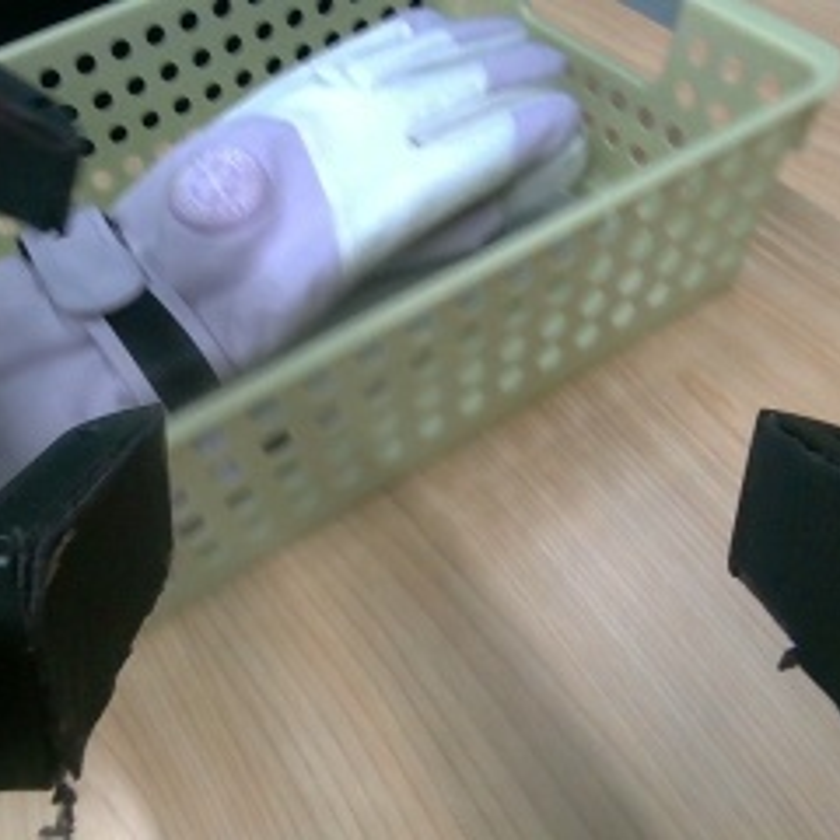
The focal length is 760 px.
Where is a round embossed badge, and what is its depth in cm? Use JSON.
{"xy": [222, 183], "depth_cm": 23.1}
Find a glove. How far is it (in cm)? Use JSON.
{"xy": [386, 141], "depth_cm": 23.5}
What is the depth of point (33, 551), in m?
0.06
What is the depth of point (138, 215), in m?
0.24
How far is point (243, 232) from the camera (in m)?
0.23
